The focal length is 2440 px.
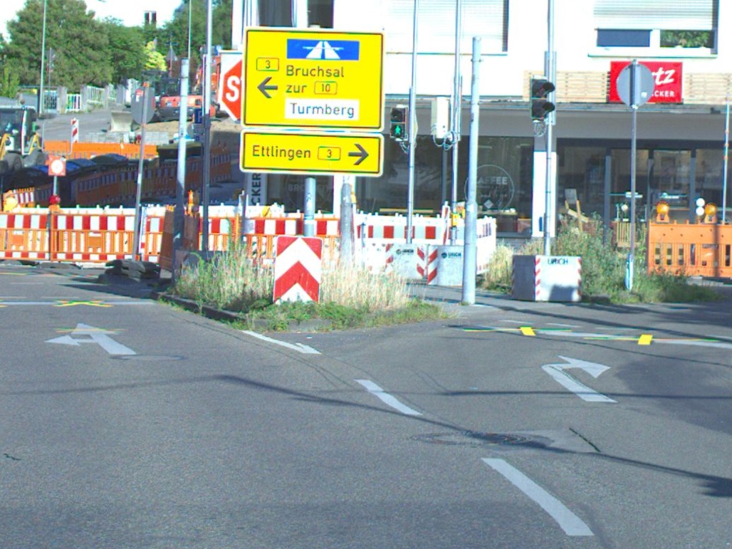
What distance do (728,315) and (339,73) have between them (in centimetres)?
570

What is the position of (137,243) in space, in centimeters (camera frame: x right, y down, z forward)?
(-424, -56, 4547)

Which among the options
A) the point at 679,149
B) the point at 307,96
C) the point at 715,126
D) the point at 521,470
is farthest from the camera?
the point at 679,149

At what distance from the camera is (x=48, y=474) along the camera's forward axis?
42.9 feet

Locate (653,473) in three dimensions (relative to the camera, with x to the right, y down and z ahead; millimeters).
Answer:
(1575, 1083, 13399)

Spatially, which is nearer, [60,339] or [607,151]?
[60,339]

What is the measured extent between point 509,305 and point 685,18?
18.9 m

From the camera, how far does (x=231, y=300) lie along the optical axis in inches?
1168

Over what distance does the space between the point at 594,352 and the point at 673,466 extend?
9747 mm

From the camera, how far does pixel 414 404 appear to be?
1770 centimetres

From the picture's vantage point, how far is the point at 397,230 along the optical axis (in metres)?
45.9

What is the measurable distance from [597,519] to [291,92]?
18210 mm

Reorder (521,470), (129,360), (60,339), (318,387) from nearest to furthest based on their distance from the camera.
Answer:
1. (521,470)
2. (318,387)
3. (129,360)
4. (60,339)

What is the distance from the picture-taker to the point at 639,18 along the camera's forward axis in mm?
48880

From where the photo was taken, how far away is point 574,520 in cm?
1131

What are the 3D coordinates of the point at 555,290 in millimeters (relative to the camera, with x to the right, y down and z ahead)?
(2547, 216, 32718)

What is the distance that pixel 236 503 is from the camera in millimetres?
11749

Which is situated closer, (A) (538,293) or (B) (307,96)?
(B) (307,96)

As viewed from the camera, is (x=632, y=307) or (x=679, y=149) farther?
(x=679, y=149)

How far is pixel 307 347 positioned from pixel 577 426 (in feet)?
25.2

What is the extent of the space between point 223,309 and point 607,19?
23413 mm

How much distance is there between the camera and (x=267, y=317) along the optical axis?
87.5 feet

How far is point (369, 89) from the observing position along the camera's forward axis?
29.2 metres
